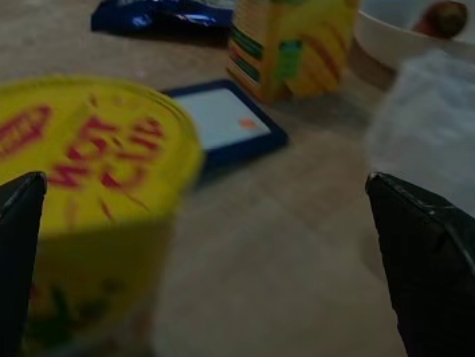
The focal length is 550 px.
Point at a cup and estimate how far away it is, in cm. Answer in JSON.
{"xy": [59, 250], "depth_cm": 14.3}
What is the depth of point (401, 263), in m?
0.09
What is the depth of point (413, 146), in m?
0.26
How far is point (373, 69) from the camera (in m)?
0.47
